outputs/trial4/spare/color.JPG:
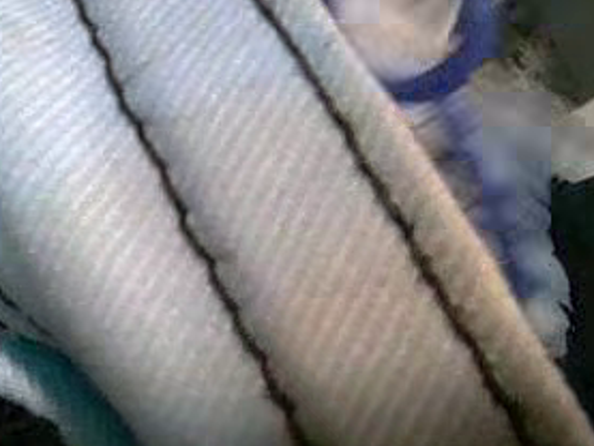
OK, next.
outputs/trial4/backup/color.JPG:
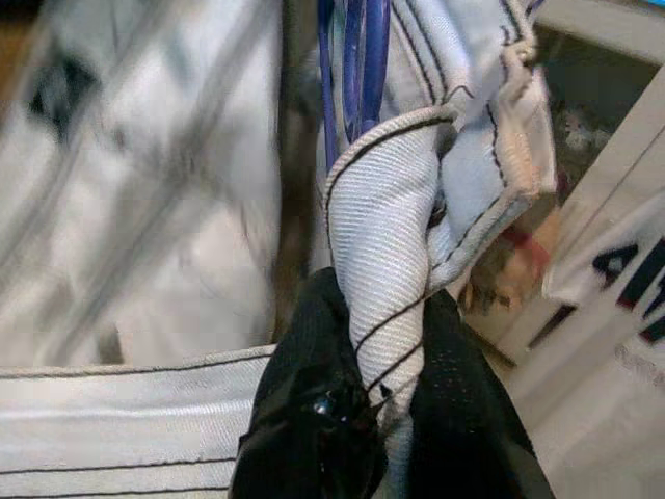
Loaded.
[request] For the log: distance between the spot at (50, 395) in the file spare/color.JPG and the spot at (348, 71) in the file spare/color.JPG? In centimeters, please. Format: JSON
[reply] {"result_cm": 3.2}
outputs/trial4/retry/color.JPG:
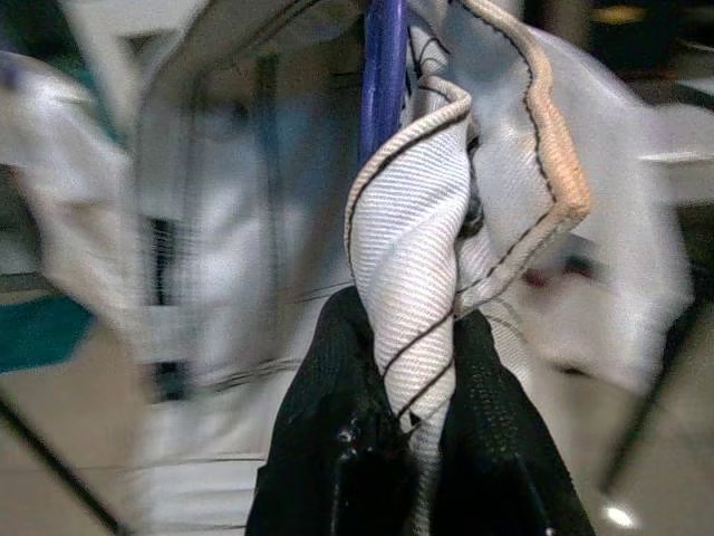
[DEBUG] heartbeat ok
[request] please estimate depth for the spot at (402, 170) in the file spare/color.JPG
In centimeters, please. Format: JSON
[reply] {"result_cm": 6.1}
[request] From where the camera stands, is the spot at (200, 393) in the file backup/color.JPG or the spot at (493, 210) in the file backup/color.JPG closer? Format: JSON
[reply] {"result": "spot at (493, 210) in the file backup/color.JPG"}
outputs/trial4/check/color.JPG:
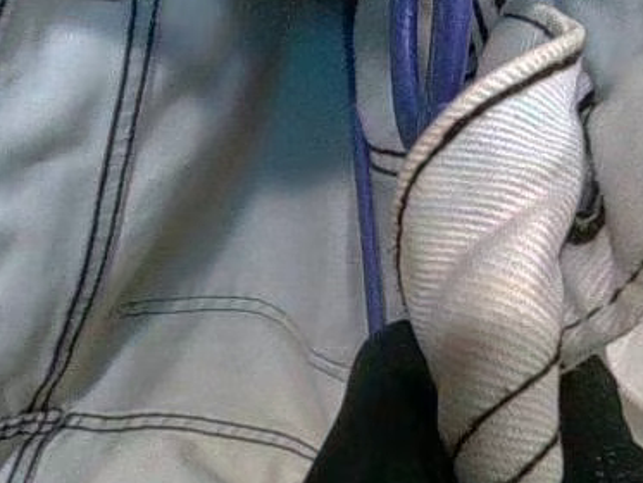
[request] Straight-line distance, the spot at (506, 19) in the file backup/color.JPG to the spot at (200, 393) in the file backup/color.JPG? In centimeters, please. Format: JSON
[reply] {"result_cm": 10.2}
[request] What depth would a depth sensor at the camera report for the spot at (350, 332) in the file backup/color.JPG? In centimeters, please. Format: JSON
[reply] {"result_cm": 6.4}
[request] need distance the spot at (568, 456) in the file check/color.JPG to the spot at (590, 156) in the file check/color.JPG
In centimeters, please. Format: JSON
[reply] {"result_cm": 3.0}
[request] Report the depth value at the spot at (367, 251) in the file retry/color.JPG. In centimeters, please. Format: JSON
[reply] {"result_cm": 6.9}
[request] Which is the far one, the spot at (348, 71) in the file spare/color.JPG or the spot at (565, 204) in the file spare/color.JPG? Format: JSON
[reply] {"result": "spot at (565, 204) in the file spare/color.JPG"}
